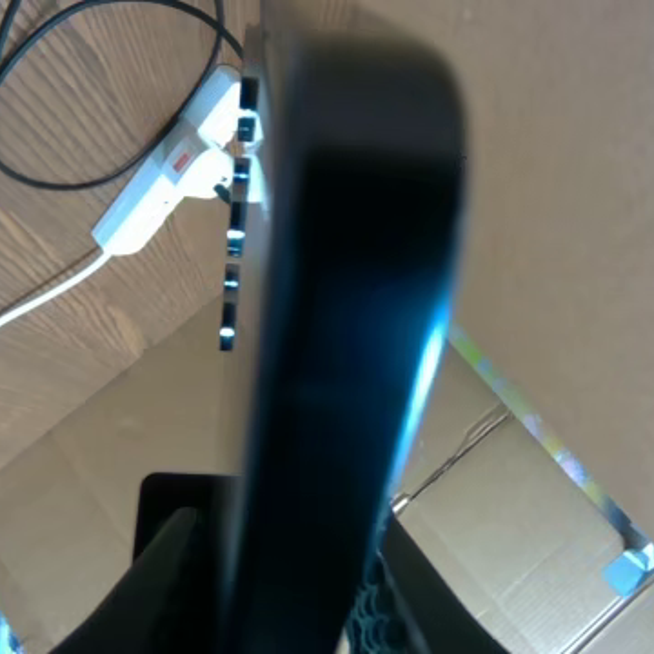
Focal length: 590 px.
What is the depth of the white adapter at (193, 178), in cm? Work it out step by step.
True size ≈ 6.6 cm
Opposite edges: (155, 149), (215, 195)
Size in the image = sqrt((215 - 155)^2 + (195 - 149)^2) = 76 px
Depth = focal length * true size / size in the image = 590 * 6.6 / 76 = 51.2 cm
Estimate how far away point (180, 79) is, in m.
0.48
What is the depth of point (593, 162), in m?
0.46
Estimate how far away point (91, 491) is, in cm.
94.2
